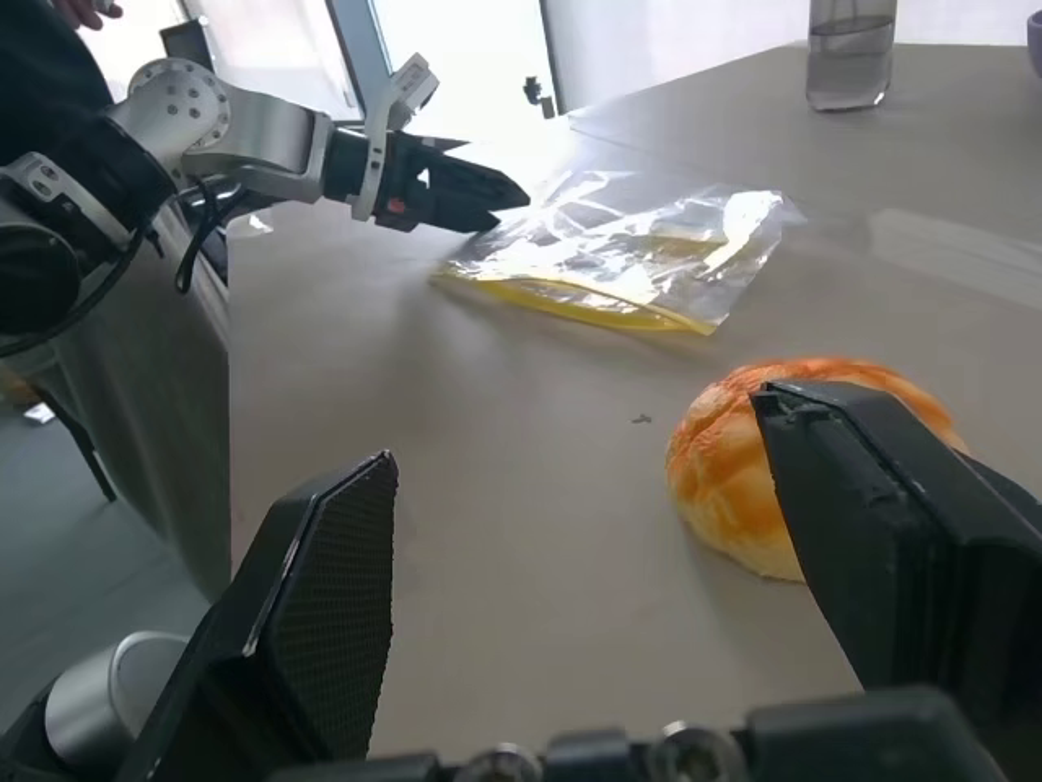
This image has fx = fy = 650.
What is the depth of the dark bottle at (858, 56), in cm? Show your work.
Physical span: about 6.5 cm
Opposite edges: (808, 53), (891, 58)
Span in pixels = sqrt((891 - 808)^2 + (58 - 53)^2) = 83 px
Depth = focal length * physical span / span in pixels = 650 * 6.5 / 83 = 50.9 cm
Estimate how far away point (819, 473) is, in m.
0.077
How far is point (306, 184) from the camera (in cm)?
43.6
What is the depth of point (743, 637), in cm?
19.0
